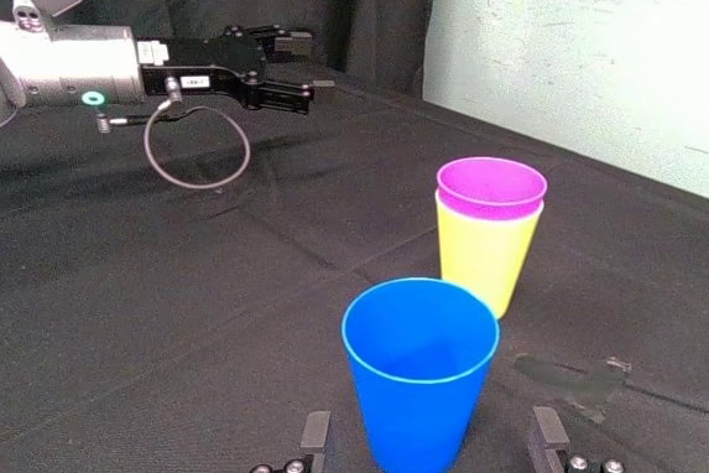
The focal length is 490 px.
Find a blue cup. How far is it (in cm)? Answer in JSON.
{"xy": [422, 337], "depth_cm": 24.0}
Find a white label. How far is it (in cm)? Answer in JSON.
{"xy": [199, 82], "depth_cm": 38.6}
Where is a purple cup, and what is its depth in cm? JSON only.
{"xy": [493, 188], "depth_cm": 31.6}
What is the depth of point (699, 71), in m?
0.661
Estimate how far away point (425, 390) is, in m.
0.174
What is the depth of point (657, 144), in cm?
73.8
